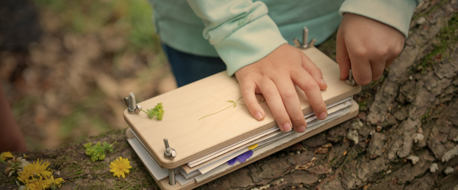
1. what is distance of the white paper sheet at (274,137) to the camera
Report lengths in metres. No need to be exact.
0.52 metres
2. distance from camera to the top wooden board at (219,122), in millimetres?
496 millimetres
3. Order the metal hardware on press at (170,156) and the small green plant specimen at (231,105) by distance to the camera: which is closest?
The metal hardware on press
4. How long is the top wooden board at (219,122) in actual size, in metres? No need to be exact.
0.29 metres
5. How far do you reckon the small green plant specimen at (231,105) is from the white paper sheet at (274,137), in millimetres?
72 millimetres
